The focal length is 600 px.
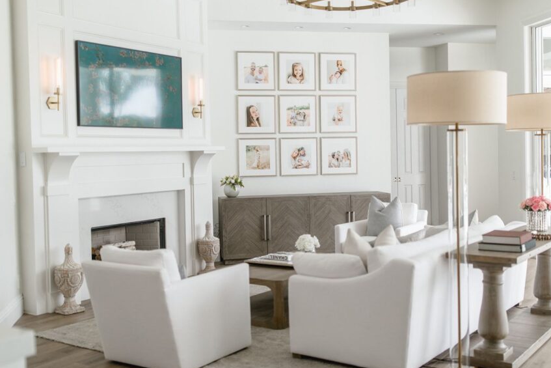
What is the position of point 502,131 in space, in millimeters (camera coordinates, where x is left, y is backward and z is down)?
(-2963, -7727, -688)

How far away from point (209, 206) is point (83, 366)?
10.6 feet

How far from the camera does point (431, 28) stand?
25.8 feet

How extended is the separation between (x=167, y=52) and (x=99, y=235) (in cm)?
201

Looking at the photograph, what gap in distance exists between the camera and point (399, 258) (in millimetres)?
3308

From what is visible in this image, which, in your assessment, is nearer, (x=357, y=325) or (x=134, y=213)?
(x=357, y=325)

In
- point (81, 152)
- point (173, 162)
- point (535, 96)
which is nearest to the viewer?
point (535, 96)

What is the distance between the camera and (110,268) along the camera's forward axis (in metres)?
3.67

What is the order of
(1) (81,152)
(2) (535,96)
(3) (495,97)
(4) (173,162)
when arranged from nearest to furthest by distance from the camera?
1. (3) (495,97)
2. (2) (535,96)
3. (1) (81,152)
4. (4) (173,162)

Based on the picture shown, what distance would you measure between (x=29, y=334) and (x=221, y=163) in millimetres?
6293

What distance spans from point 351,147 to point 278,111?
1.13 meters

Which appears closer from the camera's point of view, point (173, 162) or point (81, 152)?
point (81, 152)

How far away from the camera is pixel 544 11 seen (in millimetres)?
6716

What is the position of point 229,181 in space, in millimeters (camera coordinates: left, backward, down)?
(571, -7459, -33)

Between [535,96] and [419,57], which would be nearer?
[535,96]

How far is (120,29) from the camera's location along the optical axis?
19.0 feet

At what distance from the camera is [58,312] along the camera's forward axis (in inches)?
202

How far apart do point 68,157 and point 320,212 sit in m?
3.41

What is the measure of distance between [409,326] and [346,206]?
170 inches

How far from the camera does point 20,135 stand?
5.05m

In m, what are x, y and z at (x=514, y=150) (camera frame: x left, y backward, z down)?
(-3.03, -7.49, -0.42)

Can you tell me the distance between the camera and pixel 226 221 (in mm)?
7259

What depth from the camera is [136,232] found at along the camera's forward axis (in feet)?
21.1
